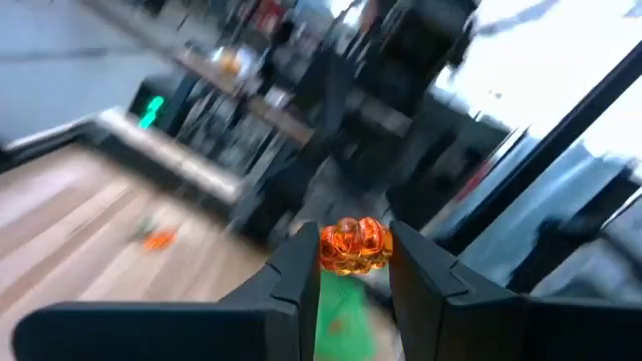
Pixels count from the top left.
distance camera the surface at (x=338, y=71)
I need it in centimetres. Leave out the unit.
23.1
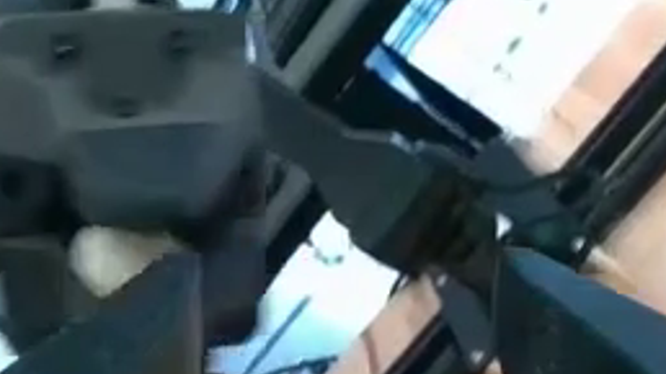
distance camera the trinket at (x=117, y=259)
I need it in centimetres. Leave out the unit.
17.8
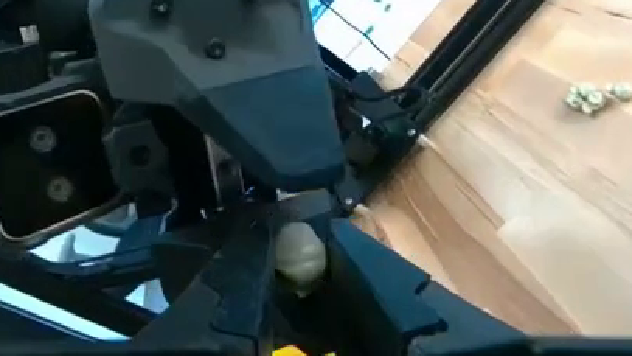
distance camera the pale trinket at (x=297, y=251)
I need it in centimetres. Leave out the unit.
9.8
